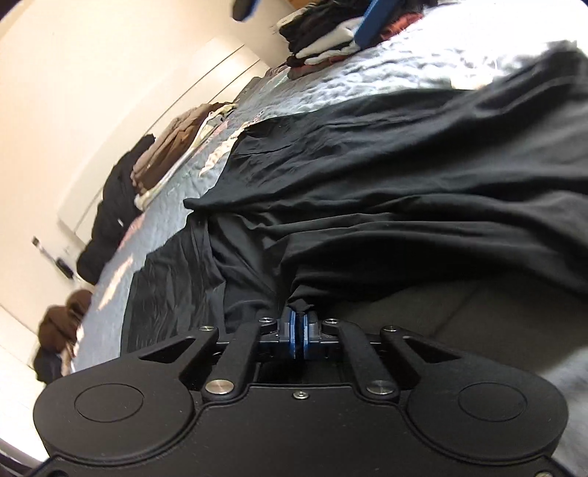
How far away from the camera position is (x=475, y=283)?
0.10 metres

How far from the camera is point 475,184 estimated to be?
0.13 meters

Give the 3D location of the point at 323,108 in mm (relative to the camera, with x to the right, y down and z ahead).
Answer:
(29, -163, 309)

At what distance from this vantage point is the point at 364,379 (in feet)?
0.20

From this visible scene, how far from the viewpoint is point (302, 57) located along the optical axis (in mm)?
699

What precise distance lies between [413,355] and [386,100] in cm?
23.8

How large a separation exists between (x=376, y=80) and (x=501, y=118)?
24.9cm

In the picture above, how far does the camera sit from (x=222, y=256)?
271mm

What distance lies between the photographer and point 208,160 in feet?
2.60

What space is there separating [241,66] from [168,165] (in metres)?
0.90

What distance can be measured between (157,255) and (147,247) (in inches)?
11.20

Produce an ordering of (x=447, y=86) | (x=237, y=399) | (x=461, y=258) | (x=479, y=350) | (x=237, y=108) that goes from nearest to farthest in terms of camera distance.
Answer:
(x=237, y=399) < (x=479, y=350) < (x=461, y=258) < (x=447, y=86) < (x=237, y=108)

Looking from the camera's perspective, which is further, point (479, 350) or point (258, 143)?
point (258, 143)

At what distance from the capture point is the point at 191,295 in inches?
10.29

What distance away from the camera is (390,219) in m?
0.15

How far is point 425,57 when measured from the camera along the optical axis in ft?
0.91

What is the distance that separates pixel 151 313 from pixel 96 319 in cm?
54.8

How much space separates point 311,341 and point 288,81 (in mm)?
956

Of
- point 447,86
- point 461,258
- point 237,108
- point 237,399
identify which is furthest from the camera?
point 237,108

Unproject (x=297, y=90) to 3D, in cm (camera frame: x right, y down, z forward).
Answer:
(-0.5, -36.9, 60.0)

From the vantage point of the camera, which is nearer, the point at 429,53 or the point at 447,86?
the point at 447,86

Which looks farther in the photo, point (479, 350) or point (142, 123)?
point (142, 123)

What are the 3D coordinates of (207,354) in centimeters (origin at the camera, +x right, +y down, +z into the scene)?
(-2.9, 3.6, 7.9)
